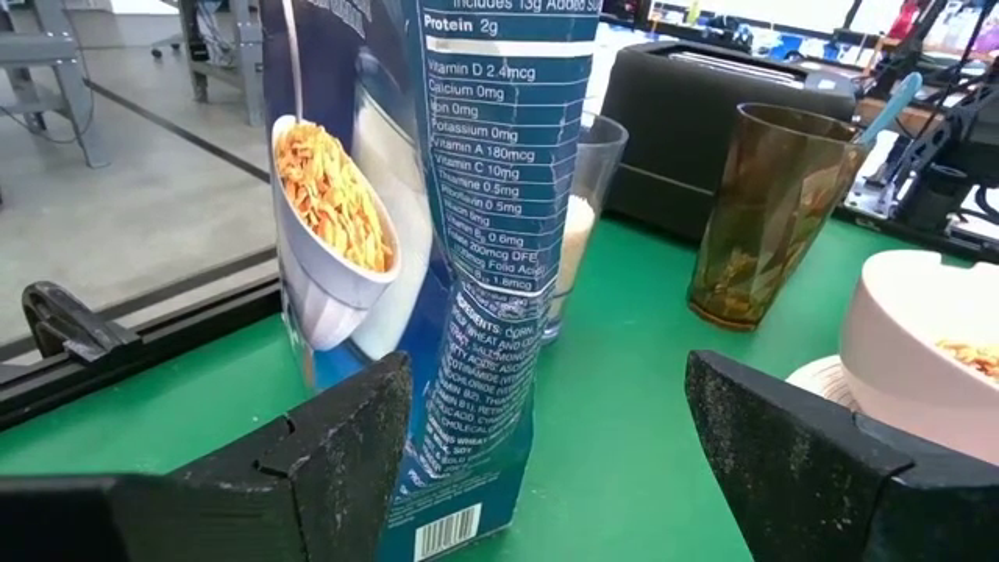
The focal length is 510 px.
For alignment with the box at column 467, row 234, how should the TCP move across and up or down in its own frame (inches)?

0.8 inches to the left, 0.9 inches up

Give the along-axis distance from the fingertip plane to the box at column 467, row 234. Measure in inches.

roughly 1.2 inches

